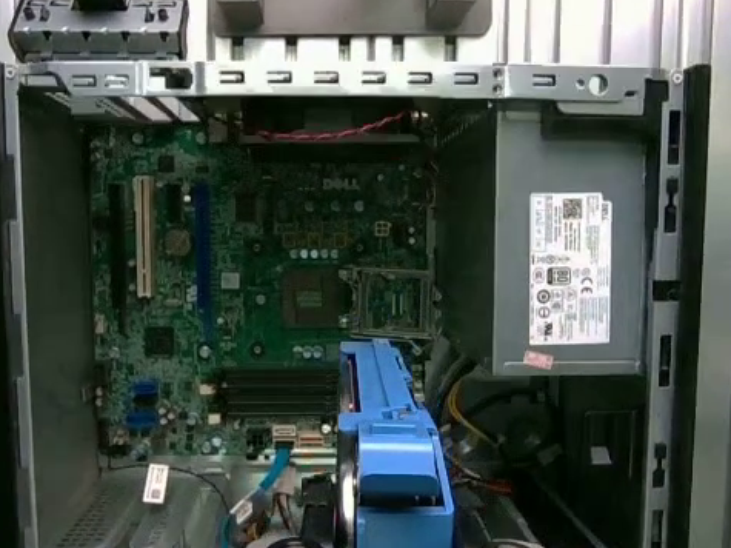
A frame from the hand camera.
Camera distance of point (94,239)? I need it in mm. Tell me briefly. Maybe 427mm.
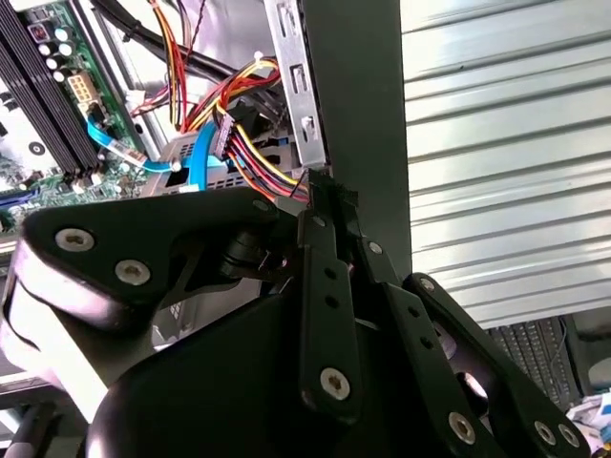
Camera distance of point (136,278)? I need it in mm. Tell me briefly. Maybe 71mm.
